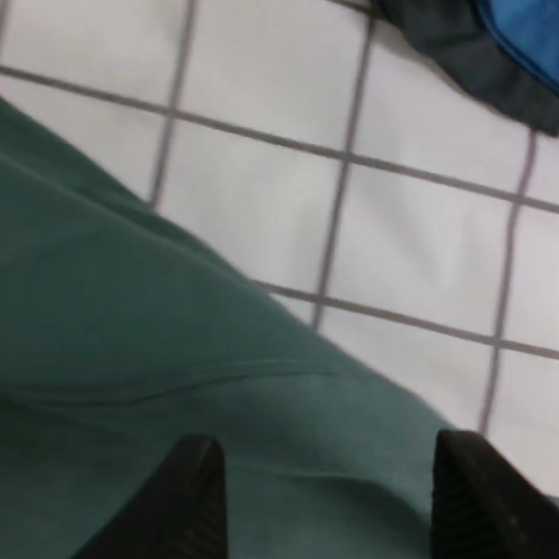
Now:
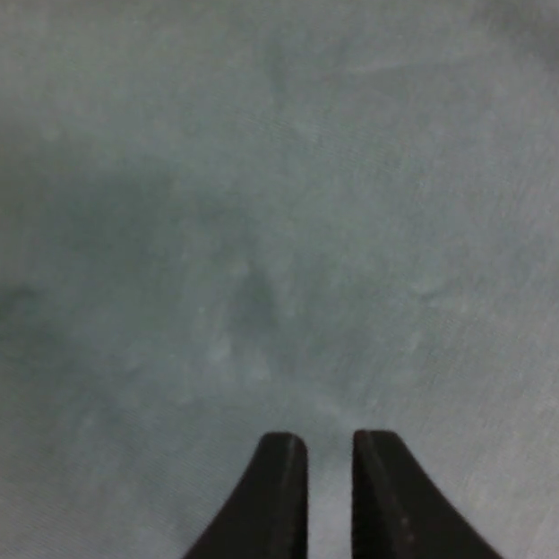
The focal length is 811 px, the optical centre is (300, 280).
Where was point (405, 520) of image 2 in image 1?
on the gripper
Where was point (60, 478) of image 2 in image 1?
out of view
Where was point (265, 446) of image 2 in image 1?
on the gripper
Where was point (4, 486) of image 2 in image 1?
out of view
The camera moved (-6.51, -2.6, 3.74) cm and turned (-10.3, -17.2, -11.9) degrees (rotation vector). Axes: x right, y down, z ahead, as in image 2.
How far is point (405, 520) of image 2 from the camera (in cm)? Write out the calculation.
Same point in image 1: it moves with the camera, so can't triangulate
Estimated depth ≈ 8.8 cm
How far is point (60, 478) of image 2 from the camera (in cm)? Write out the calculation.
Same point in image 1: out of view, so can't triangulate
Estimated depth ≈ 18.1 cm
